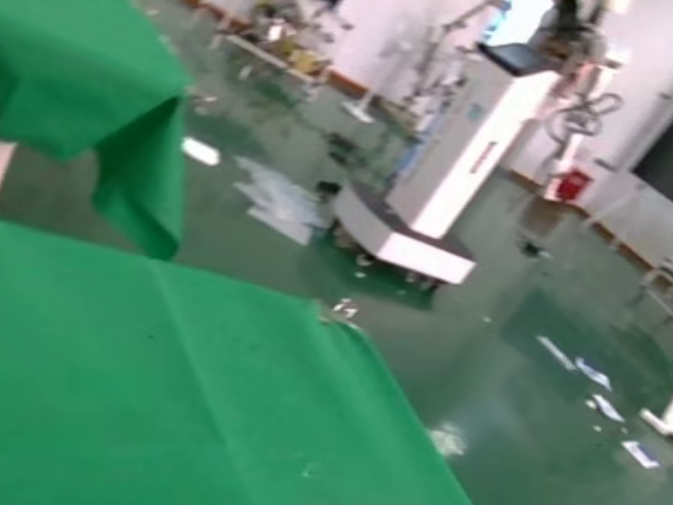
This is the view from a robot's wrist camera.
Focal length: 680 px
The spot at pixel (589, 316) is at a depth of 4.56 m.
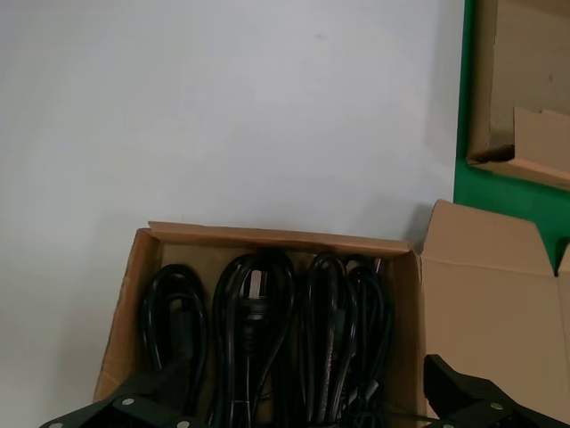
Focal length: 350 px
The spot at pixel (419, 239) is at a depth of 0.31 m.
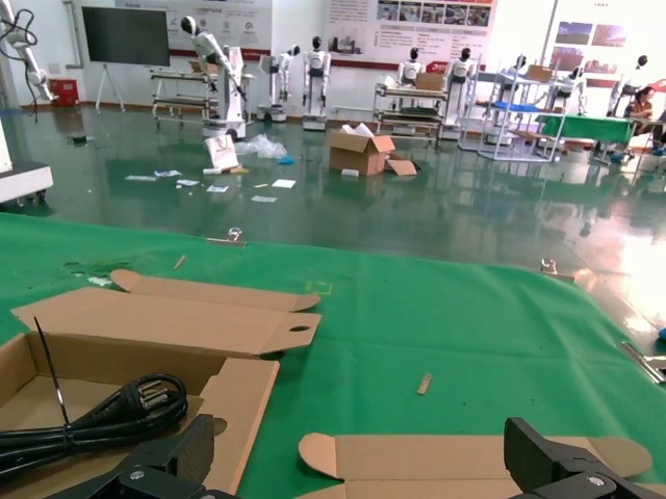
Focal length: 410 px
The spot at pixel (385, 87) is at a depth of 5.50 m.
